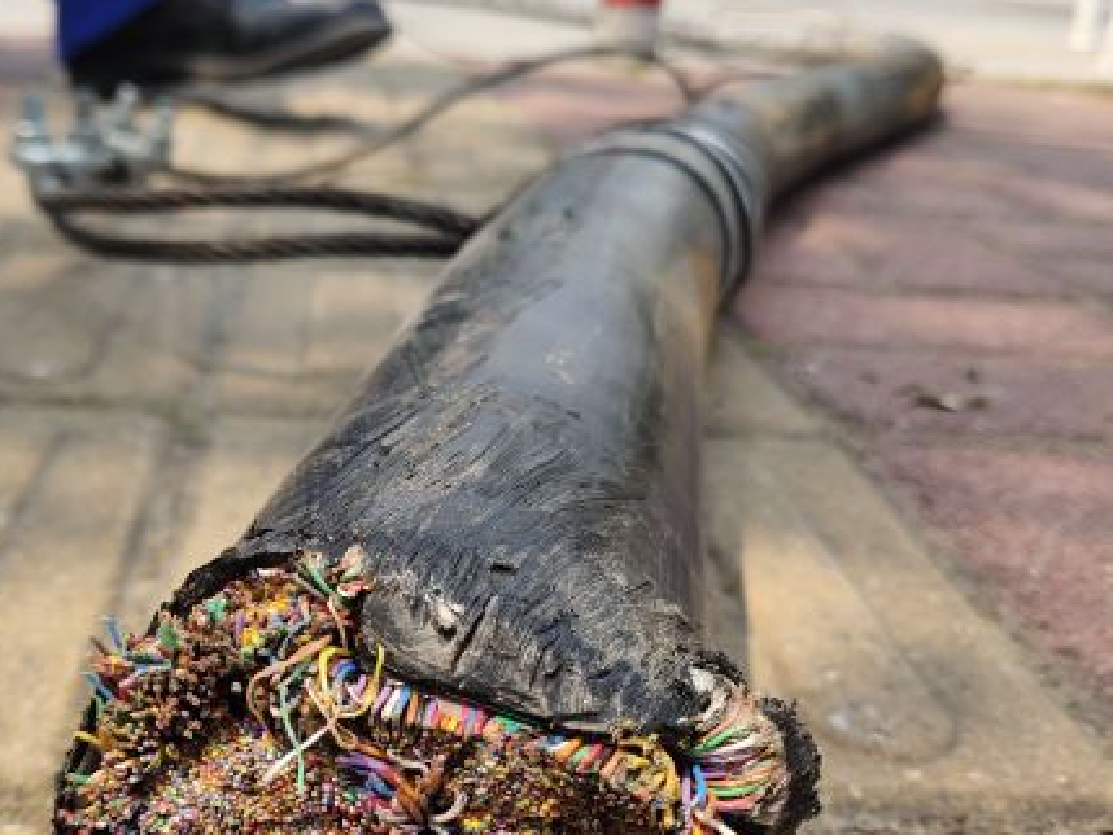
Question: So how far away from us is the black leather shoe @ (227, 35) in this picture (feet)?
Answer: It's roughly 5.8 feet from the lens.

